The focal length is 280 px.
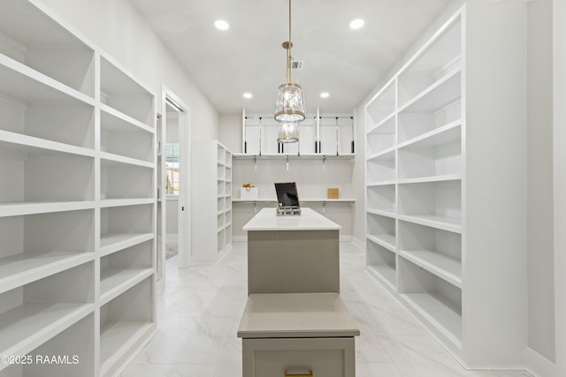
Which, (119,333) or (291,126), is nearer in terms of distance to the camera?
(119,333)

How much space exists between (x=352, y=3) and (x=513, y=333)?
2.97 meters

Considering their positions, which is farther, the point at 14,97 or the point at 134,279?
the point at 134,279

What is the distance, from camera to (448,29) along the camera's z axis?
2092 millimetres

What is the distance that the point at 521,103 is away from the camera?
6.06ft

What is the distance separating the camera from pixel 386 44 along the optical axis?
343 cm

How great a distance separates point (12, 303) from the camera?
4.84 ft

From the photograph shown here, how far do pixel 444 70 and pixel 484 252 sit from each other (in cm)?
195

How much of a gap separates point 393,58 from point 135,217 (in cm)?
367

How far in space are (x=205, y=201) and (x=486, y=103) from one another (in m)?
3.75

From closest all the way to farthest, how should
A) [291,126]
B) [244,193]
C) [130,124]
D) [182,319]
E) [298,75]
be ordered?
[130,124] → [182,319] → [291,126] → [298,75] → [244,193]

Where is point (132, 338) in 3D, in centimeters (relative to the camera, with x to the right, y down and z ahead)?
(-109, 108, 202)

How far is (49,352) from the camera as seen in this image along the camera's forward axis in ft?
5.02

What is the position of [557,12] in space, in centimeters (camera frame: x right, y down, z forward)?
(157, -101, 160)

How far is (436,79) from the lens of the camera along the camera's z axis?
2.98m

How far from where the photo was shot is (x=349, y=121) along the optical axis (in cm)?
625

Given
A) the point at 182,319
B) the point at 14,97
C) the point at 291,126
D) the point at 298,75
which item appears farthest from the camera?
the point at 298,75

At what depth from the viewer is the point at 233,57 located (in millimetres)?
3752

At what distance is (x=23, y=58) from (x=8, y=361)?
152 centimetres

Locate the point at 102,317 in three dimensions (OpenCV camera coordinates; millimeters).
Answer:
(-1432, 1023, 2215)

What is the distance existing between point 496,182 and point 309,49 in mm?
2643

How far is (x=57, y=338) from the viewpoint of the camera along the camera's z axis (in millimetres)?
1543

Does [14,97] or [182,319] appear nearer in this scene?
[14,97]
